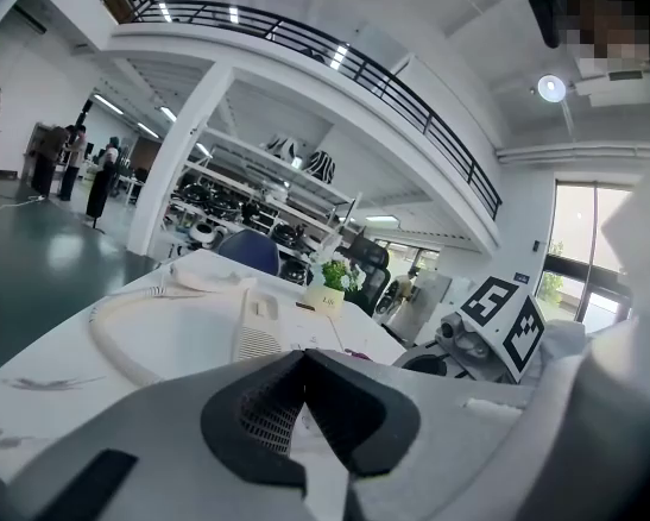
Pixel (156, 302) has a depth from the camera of 0.21m.
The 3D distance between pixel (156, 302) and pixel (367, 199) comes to 4.45m.
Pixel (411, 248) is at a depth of 4.50m.
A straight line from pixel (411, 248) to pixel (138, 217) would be 5.30m long.
